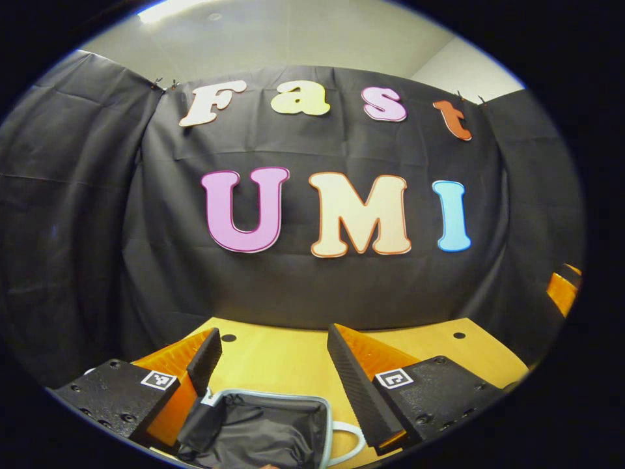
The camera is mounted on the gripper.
How far is the wooden tabletop at (276, 355) from where the picture was taken in meters?
=> 0.515 m
What's the depth of the spot at (276, 96) in this frame in meters?
=> 0.636 m
Estimate the true distance between the wooden tabletop at (276, 355) and the spot at (266, 181). I need it in meters.
=> 0.603 m
The spot at (262, 90) is how far from the camera in meters?
=> 0.611 m
How far away does the spot at (197, 252) sit from the point where this was shot in meters?
=> 0.646 m
